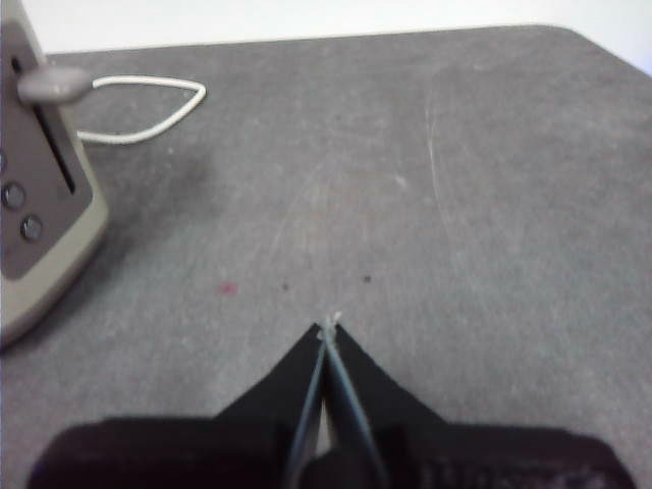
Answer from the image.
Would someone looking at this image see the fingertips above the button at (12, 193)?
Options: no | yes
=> no
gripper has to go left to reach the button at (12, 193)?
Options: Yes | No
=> Yes
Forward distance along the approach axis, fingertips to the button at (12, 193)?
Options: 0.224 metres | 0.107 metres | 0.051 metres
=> 0.107 metres
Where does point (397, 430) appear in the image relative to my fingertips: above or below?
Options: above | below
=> below
